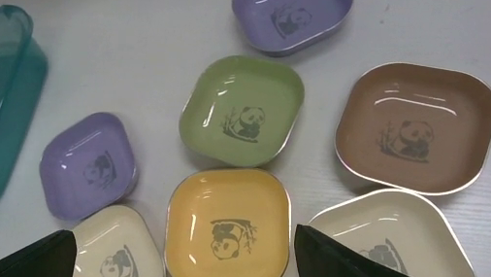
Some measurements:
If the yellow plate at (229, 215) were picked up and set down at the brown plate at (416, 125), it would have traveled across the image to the right.
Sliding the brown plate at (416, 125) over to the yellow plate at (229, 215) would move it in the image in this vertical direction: down.
